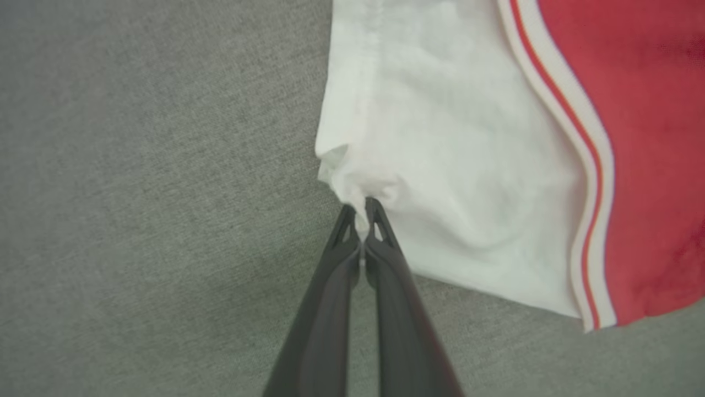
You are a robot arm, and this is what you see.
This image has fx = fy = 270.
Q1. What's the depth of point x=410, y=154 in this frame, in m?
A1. 0.111 metres

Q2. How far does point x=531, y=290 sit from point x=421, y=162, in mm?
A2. 76 millimetres

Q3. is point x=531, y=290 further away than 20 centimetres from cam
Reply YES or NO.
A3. NO

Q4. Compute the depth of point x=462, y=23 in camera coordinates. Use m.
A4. 0.105 metres

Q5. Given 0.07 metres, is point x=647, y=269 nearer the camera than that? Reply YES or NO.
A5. NO

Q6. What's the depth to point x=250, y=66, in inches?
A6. 4.3 inches

